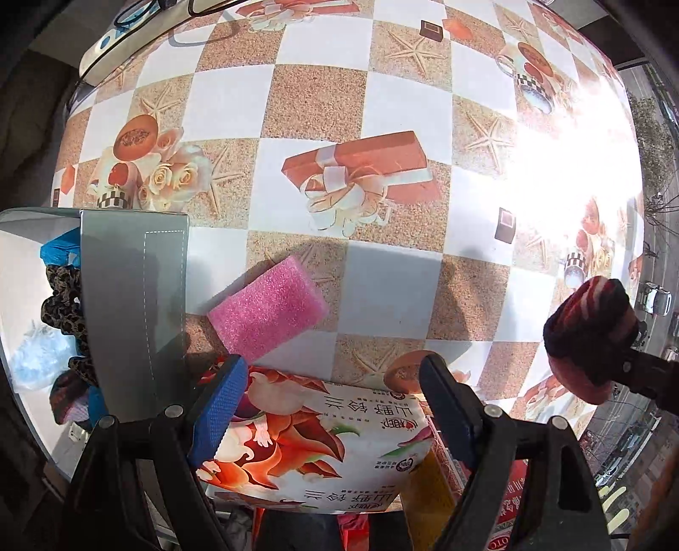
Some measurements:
Measured from the camera, pixel (166,219) is 12.9 centimeters away.
The image puts pixel (400,119) at a depth of 14.7 centimeters.
Pixel (186,230) is farther from the camera than pixel (144,462) by 5.4 centimeters.
The range from the camera to pixel (281,443) is 12.7 centimeters.
Seen from the camera, pixel (464,121) lies at a depth of 14.6 centimeters.
